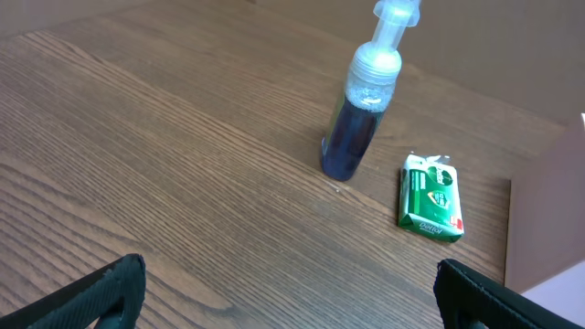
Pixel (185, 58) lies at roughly 17.3 in from the camera.
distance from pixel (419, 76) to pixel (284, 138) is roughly 13.0 in
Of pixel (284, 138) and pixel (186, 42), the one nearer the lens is pixel (284, 138).
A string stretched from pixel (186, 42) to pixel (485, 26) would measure 19.4 in.
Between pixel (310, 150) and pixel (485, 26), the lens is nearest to pixel (310, 150).
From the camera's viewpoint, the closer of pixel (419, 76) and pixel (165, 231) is pixel (165, 231).
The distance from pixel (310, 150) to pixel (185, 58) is 9.8 in.
